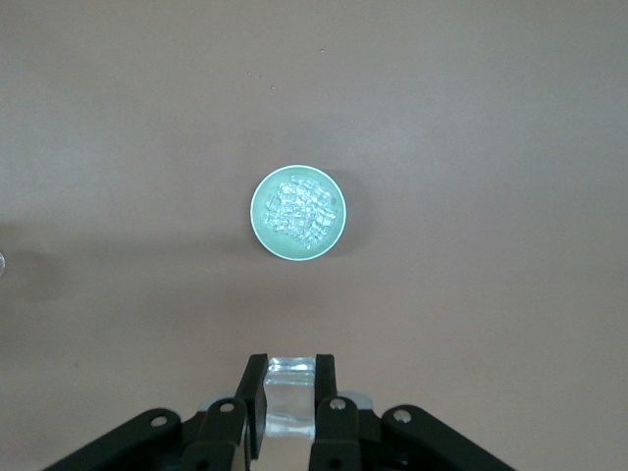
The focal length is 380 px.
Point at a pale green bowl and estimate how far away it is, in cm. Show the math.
Position in the image: (260, 231)
Endpoints: (250, 212), (346, 212)
Size in pixels = 346 - 250 = 96 px
Real size: about 14.1 cm
Distance from the camera = focal length * real size / size in pixels = 380 * 14.1 / 96 = 55.8 cm
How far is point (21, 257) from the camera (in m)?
0.612
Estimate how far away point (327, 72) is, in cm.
55.3
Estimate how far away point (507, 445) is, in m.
0.635
